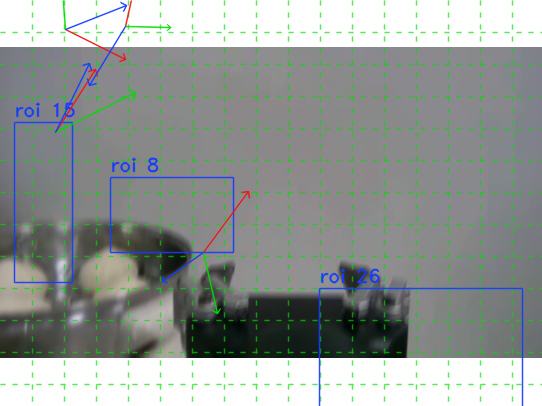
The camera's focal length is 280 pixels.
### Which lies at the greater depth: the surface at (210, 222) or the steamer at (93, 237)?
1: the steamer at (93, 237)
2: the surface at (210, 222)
2: the surface at (210, 222)

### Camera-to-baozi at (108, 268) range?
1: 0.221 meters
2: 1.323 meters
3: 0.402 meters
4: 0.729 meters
3: 0.402 meters

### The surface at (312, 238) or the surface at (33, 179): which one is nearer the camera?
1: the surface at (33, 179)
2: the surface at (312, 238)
2: the surface at (312, 238)

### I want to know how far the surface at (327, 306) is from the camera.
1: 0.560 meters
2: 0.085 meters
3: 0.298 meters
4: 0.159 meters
4: 0.159 meters

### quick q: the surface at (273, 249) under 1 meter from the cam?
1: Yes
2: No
1: Yes

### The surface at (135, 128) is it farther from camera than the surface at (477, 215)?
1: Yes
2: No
1: Yes

